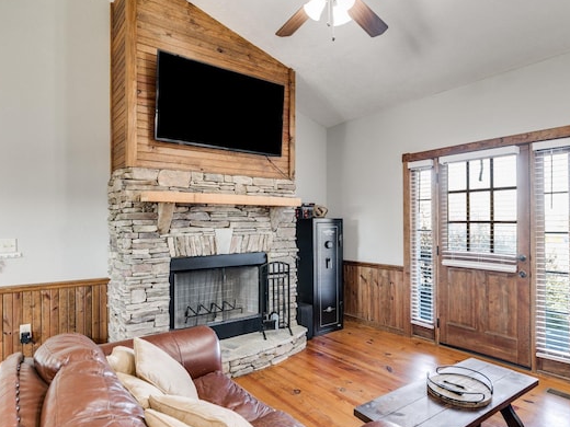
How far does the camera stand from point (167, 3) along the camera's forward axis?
346cm

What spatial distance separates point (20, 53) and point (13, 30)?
0.65 ft

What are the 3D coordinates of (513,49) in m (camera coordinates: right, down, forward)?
(2.01, -1.44, 3.19)

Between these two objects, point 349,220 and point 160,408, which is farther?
point 349,220

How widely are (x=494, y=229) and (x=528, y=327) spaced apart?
96 cm

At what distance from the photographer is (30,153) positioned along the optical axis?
135 inches

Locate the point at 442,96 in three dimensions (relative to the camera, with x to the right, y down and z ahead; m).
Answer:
(1.74, -1.29, 4.03)

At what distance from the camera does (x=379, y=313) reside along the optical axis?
468 centimetres

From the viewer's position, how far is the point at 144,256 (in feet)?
10.9

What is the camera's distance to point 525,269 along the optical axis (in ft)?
11.0

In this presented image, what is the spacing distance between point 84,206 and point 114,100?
1.09 m

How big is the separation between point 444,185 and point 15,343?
444 cm

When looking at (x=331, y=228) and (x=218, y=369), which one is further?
(x=331, y=228)

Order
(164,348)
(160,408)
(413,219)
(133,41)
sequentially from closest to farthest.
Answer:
1. (160,408)
2. (164,348)
3. (133,41)
4. (413,219)

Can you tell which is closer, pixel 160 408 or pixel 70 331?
pixel 160 408

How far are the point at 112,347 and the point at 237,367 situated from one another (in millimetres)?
1486

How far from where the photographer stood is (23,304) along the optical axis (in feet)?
11.1

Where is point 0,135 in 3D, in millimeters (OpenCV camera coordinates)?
(-2452, -675, 3313)

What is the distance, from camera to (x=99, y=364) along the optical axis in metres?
1.42

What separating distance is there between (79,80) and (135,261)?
1.87 m

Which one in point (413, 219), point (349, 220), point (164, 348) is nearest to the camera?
point (164, 348)

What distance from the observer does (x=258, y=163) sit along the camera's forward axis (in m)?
4.03

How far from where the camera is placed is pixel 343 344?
4.15 meters
